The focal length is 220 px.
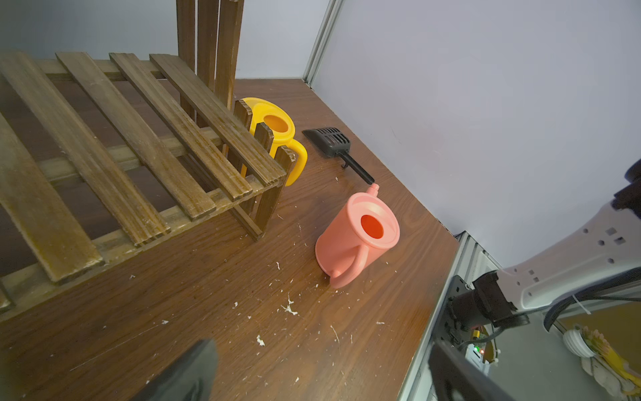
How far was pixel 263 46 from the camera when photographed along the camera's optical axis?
60.7cm

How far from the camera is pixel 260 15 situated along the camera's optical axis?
1.784 ft

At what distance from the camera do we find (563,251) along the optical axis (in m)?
0.285

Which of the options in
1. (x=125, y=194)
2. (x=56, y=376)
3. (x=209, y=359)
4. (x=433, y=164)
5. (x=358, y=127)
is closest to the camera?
(x=209, y=359)

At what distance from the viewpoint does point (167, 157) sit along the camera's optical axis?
0.210 metres

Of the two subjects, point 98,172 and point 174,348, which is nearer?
point 98,172

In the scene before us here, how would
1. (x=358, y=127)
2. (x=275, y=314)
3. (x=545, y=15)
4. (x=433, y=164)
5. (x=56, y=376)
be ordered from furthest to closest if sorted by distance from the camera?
(x=358, y=127) > (x=433, y=164) > (x=545, y=15) > (x=275, y=314) > (x=56, y=376)

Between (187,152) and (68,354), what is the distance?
0.223 m

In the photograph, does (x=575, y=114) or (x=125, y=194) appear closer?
(x=125, y=194)

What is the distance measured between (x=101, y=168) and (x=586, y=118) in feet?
2.626

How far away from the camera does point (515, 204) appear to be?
1.945ft

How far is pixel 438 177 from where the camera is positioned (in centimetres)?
68.1

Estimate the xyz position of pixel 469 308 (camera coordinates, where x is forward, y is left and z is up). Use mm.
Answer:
(407, -270, -153)

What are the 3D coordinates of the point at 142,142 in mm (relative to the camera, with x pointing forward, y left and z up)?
(208, 165, 65)

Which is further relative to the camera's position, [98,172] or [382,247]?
[382,247]

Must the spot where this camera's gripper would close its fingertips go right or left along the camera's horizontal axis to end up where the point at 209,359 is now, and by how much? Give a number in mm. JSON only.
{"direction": "left", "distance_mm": 43}

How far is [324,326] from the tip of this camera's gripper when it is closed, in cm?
27.8

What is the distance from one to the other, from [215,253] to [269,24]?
56.4 cm

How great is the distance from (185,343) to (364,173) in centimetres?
47.1

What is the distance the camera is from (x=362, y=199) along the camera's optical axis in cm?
35.8

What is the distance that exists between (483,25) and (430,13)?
5.09 inches

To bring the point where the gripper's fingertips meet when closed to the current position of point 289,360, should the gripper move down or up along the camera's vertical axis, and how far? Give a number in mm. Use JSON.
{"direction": "down", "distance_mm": 130}

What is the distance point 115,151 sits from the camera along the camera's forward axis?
0.202 metres

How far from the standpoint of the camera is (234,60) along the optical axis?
0.797ft

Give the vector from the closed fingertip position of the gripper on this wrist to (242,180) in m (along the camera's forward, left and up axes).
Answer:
(0.135, 0.080, 0.085)

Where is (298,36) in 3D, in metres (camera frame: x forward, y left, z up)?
(0.678, 0.066, 0.510)

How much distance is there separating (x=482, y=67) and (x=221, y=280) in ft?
2.328
